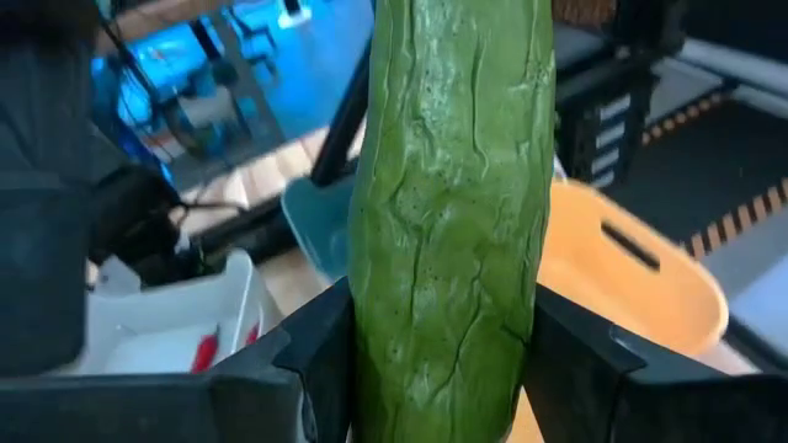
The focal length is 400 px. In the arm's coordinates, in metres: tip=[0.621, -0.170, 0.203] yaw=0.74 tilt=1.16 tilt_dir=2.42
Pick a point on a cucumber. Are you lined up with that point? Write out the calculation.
Cucumber: pixel (450, 211)
Spot straight below the gripper: (434, 295)
Error right in the image ≈ 0.009 m
Error up in the image ≈ -0.011 m (measured in the arm's xy plane; from this camera angle, the point appears above the landing spot)
Image right, in the arm's axes = (cos(yaw), sin(yaw)) = (cos(0.74), sin(0.74)) = (0.738, 0.674)
Image up, in the arm's axes = (-sin(yaw), cos(yaw)) = (-0.674, 0.738)
Move = error right × image right + error up × image up = 0.009 × (0.738, 0.674) + (-0.011) × (-0.674, 0.738) = (0.014, -0.002) m
New position = tip + move = (0.621, -0.170) + (0.014, -0.002) = (0.635, -0.172) m
Distance to move = √(0.014² + (-0.002)²) = 0.014 m
Lined up (within 0.02 m)? 0.014 < 0.02, so yes
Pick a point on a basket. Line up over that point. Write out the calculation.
Basket: pixel (628, 277)
Spot straight below the gripper: (434, 295)
Error right in the image ≈ 0.113 m
Error up in the image ≈ 0.104 m
Image right, in the arm's axes = (cos(yaw), sin(yaw)) = (cos(0.74), sin(0.74)) = (0.738, 0.674)
Image up, in the arm's axes = (-sin(yaw), cos(yaw)) = (-0.674, 0.738)
Move = error right × image right + error up × image up = 0.113 × (0.738, 0.674) + 0.104 × (-0.674, 0.738) = (0.013, 0.153) m
New position = tip + move = (0.621, -0.170) + (0.013, 0.153) = (0.634, -0.017) m
Distance to move = √(0.013² + 0.153²) = 0.154 m
Lined up to begin with (within 0.02 m)? 0.154 ≥ 0.02, so no
